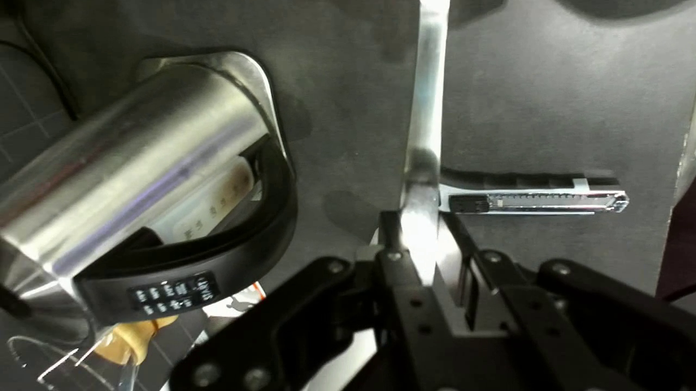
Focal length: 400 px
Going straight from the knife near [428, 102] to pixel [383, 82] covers 7.1 inches.
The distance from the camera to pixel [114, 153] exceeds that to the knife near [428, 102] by 4.3 inches.
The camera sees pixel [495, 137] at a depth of 13.4 inches.
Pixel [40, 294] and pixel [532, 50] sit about 14.3 inches from each other.
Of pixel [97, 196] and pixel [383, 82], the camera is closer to pixel [97, 196].
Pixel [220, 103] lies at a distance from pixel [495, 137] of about 9.5 inches.
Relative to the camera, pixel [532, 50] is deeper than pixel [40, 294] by 2.3 inches.
